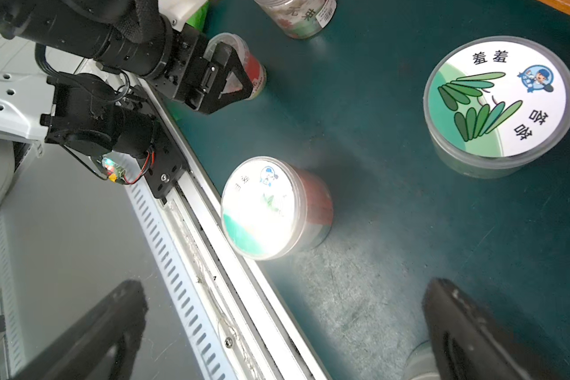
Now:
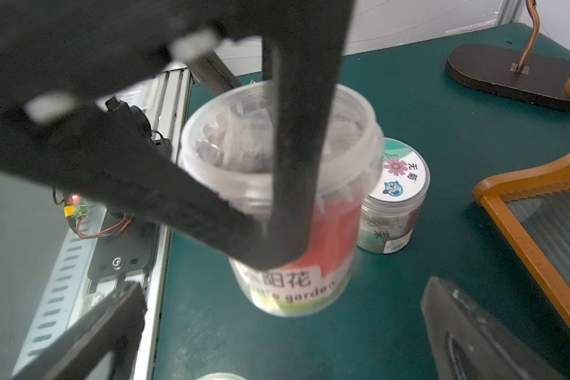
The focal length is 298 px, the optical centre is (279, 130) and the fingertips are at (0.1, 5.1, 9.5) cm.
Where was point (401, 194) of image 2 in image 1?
out of view
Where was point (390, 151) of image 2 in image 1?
out of view
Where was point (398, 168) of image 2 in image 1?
out of view
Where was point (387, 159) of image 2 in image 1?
out of view
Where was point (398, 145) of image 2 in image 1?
out of view
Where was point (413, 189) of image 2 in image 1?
out of view
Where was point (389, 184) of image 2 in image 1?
out of view
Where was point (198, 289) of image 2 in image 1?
[223, 148]
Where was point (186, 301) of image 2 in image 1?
[220, 160]
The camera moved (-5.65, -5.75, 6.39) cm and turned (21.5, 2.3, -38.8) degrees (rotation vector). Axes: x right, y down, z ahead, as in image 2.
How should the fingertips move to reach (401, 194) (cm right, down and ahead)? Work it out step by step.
In image 1: out of view, so can't triangulate
Depth ~ 28.1 cm
Right of the camera ~ 11.4 cm
Down from the camera ~ 5.6 cm
From the fingertips = (right, down, depth) - fingertips = (11.4, 5.6, 28.1) - (0.1, 5.1, 9.5) = (11.3, 0.5, 18.6) cm
Between the fingers? no
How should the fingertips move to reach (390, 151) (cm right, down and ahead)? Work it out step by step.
In image 1: out of view, so can't triangulate
Depth ~ 32.0 cm
Right of the camera ~ 11.9 cm
Down from the camera ~ 2.1 cm
From the fingertips = (right, down, depth) - fingertips = (11.9, 2.1, 32.0) - (0.1, 5.1, 9.5) = (11.8, -3.0, 22.5) cm
Between the fingers? no
